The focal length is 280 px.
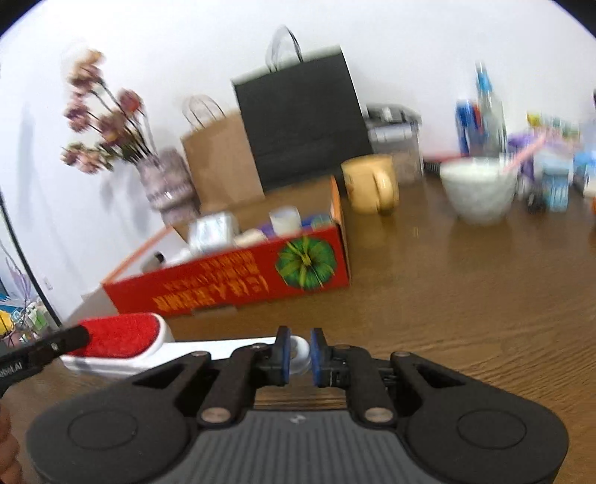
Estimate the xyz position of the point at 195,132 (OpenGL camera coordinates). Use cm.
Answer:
(-27.3, 36.0, -63.3)

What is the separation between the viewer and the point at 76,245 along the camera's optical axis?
3.170 feet

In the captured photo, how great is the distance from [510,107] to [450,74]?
194 mm

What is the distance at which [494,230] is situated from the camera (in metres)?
0.290

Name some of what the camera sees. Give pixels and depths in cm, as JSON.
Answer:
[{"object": "brown wooden table", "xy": [466, 283], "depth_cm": 22.9}, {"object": "white bowl", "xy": [479, 190], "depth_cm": 28.5}, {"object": "yellow mug", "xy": [371, 184], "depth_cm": 44.1}]

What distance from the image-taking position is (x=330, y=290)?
0.285 meters

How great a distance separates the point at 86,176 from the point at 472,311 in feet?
3.939

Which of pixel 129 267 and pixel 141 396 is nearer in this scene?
pixel 141 396

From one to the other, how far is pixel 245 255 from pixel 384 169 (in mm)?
292

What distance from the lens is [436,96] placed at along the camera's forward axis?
1.729 ft

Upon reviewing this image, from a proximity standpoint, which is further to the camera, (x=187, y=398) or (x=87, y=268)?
(x=87, y=268)

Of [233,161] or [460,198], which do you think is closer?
[460,198]

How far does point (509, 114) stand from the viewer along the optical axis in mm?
490

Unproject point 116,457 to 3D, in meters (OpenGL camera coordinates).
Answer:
(-0.035, -0.036, -0.035)

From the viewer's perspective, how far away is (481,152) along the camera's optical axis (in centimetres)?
48.1

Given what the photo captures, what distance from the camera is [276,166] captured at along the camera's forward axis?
58.5cm

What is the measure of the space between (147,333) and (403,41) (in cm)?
76.0

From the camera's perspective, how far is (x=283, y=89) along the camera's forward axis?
497mm
